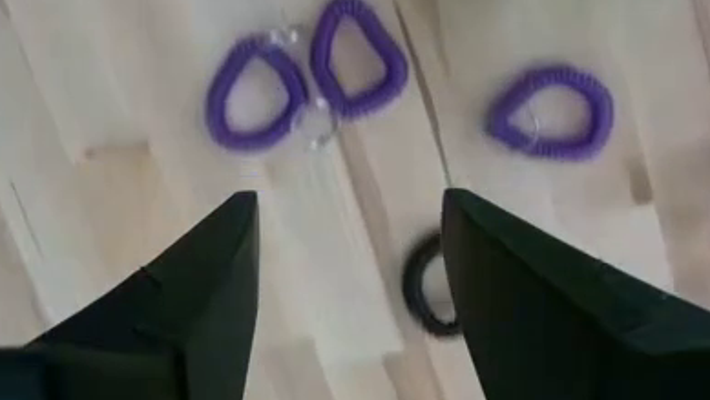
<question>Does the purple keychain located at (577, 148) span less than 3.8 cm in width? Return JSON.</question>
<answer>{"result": false}</answer>
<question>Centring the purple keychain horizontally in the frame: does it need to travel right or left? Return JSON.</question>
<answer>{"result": "left"}</answer>
